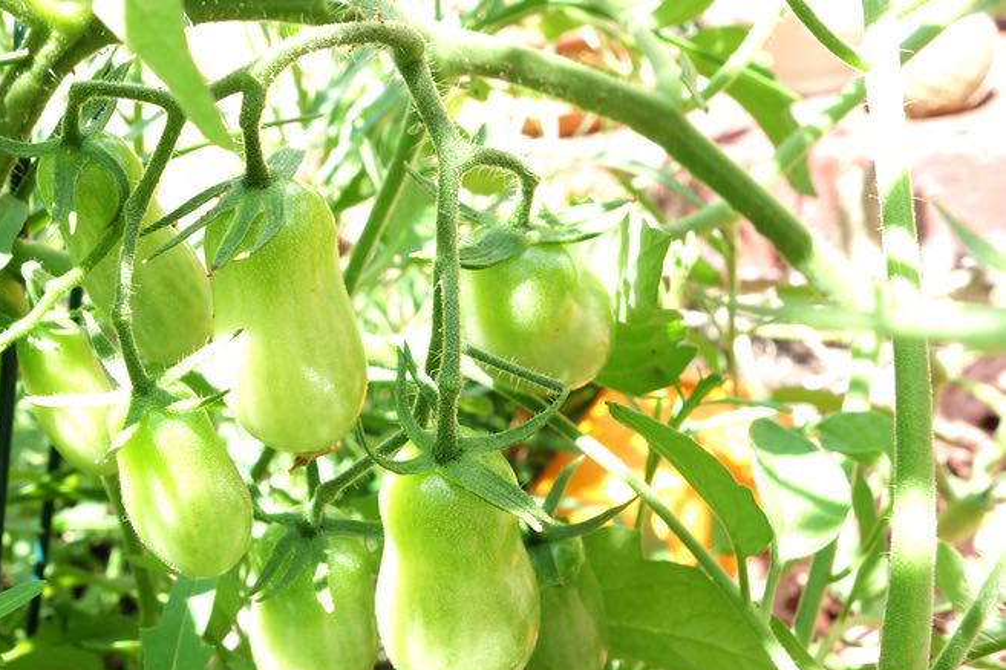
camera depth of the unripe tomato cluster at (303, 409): 47.6 cm.
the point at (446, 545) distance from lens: 48.7 cm.
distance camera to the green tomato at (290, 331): 47.3 cm.
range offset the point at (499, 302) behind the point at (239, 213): 7.1 cm.
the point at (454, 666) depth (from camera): 49.6 cm.
